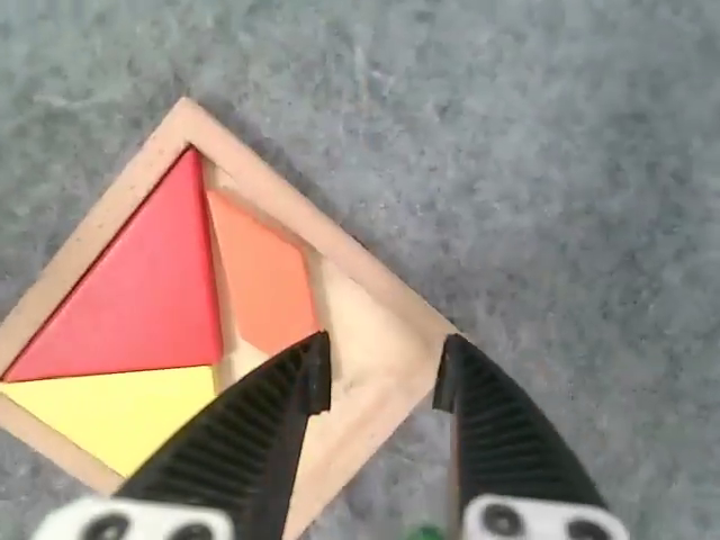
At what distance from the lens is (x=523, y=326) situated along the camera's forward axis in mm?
188

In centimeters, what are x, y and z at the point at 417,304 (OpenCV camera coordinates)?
(1.6, 1.2, 17.4)

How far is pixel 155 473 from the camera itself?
81 millimetres

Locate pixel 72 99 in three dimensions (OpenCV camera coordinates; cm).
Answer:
(-9.5, -5.4, 16.2)

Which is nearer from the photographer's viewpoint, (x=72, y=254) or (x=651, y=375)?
(x=72, y=254)

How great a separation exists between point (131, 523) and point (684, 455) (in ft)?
0.69

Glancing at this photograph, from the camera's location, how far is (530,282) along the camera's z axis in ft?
0.61

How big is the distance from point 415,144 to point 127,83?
0.312ft

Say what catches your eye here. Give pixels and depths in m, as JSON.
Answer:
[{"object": "tray", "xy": [362, 309], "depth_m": 0.180}, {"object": "red triangle", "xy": [141, 287], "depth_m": 0.163}]

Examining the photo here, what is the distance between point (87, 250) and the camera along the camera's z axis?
161 millimetres

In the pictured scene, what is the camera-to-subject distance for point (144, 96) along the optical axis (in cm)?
16.4

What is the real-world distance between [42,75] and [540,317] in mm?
186

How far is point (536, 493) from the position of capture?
0.266 ft

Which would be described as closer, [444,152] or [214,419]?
[214,419]

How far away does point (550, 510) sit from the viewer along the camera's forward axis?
0.08 metres

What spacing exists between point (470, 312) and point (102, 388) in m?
0.13

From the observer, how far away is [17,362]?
16.5cm

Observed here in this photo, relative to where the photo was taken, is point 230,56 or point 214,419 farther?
point 230,56
